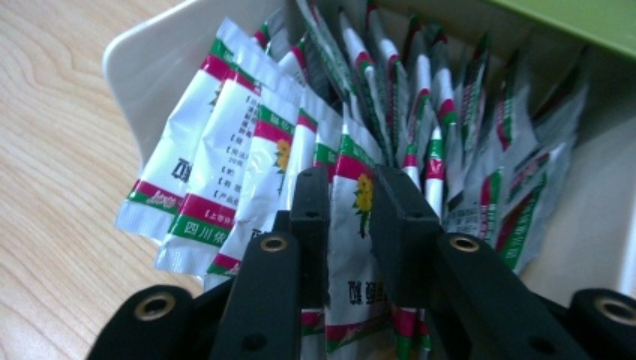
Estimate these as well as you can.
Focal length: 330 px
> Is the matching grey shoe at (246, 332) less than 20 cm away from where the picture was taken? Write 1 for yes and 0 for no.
I don't see a matching grey shoe.
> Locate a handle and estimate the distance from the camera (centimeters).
I can't spot any handle.
> What's the depth to the point at (383, 315)? Answer in a sentence.
The camera sees the point at (383, 315) at a depth of 11.1 cm.
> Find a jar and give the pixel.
This image doesn't seem to have a jar in it.
> Give a pixel on any box wall, and its distance along the optical axis in centimeters.
(141, 51), 9.9 cm
